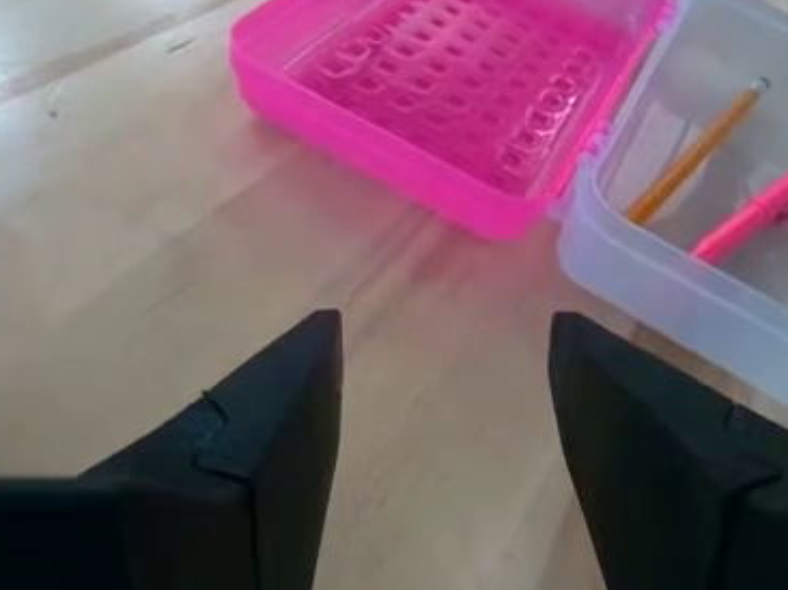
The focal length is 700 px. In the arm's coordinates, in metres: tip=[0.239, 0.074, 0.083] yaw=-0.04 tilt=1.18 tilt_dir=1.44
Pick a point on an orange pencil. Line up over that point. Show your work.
Orange pencil: pixel (700, 149)
Where the gripper would land: (356, 565)
Offset right in the picture: about 0.135 m
Offset up in the picture: about 0.171 m
Picture right, in the arm's axes = (cos(yaw), sin(yaw)) = (cos(-0.04), sin(-0.04)) = (0.999, -0.040)
Picture up, in the arm's axes = (-sin(yaw), cos(yaw)) = (0.040, 0.999)
Move = offset right * picture right + offset up * picture up = 0.135 * (0.999, -0.040) + 0.171 * (0.040, 0.999) = (0.142, 0.165) m
Target = tip + move = (0.239, 0.074) + (0.142, 0.165) = (0.381, 0.239) m
Distance to move = sqrt(0.142^2 + 0.165^2) = 0.218 m
Lined up to begin with (within 0.02 m)? 0.218 >= 0.02, so no
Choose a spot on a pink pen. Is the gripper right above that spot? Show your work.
Pink pen: pixel (758, 209)
Where the gripper would land: (356, 565)
Offset right in the picture: about 0.148 m
Offset up in the picture: about 0.135 m
Picture right, in the arm's axes = (cos(yaw), sin(yaw)) = (cos(-0.04), sin(-0.04)) = (0.999, -0.040)
Picture up, in the arm's axes = (-sin(yaw), cos(yaw)) = (0.040, 0.999)
Move = offset right * picture right + offset up * picture up = 0.148 * (0.999, -0.040) + 0.135 * (0.040, 0.999) = (0.153, 0.129) m
Target = tip + move = (0.239, 0.074) + (0.153, 0.129) = (0.392, 0.203) m
Distance to move = sqrt(0.153^2 + 0.129^2) = 0.200 m
Lined up (within 0.02 m)? 0.200 >= 0.02, so no
